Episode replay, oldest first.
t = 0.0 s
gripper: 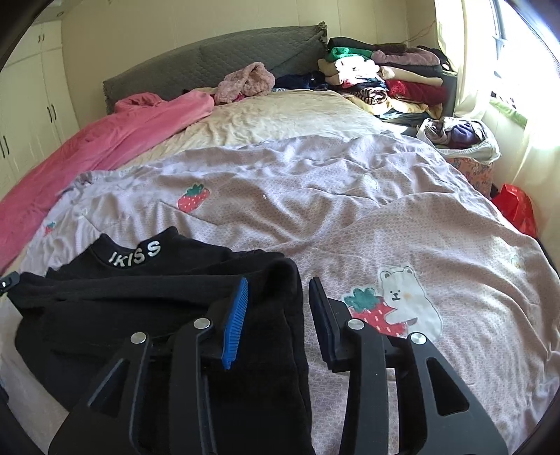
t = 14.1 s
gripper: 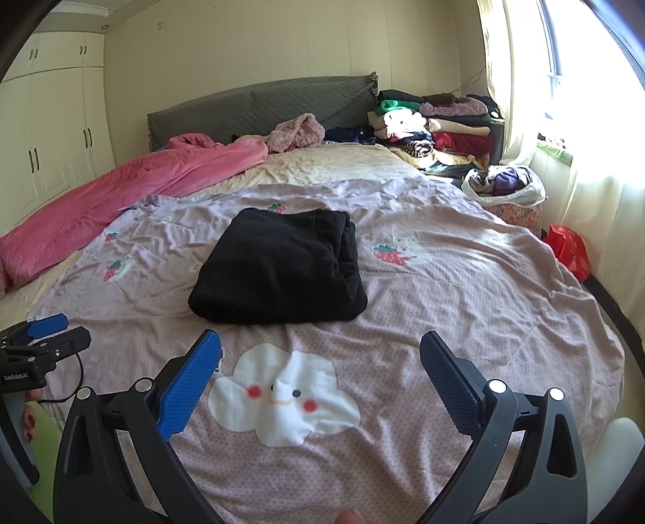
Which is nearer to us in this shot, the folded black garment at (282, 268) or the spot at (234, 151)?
the folded black garment at (282, 268)

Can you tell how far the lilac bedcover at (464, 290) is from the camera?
~287 millimetres

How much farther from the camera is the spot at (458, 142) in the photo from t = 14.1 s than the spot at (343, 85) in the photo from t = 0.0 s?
223 millimetres

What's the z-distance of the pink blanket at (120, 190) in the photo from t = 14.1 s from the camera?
~750 millimetres

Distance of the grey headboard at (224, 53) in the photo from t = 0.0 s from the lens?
~1310 millimetres

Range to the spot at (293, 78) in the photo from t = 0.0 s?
~1363 millimetres

